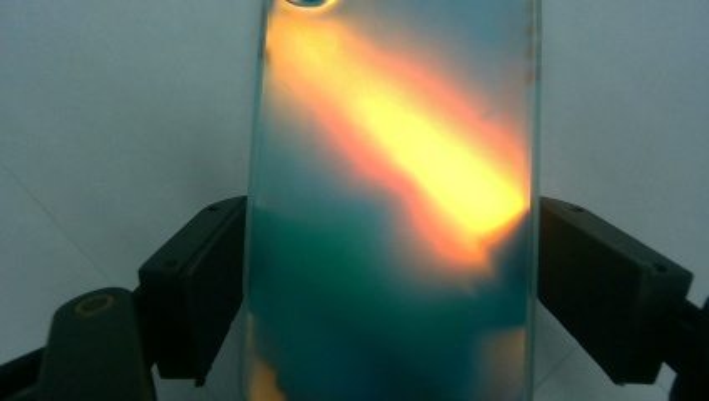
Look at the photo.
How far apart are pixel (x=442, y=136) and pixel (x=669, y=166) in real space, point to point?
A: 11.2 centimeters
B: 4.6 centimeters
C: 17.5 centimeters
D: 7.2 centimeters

D

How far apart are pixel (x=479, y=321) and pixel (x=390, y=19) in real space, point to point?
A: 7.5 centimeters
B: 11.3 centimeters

A

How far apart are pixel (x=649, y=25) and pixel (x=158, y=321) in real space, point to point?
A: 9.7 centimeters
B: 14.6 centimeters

B

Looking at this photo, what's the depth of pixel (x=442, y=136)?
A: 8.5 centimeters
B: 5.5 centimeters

A

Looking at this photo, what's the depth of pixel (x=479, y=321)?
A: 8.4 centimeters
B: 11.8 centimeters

A

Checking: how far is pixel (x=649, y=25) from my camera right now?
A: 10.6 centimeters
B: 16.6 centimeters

A

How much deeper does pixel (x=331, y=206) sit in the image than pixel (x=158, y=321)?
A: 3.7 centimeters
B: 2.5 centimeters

B

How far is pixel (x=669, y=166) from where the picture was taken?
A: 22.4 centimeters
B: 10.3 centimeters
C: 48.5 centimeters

B

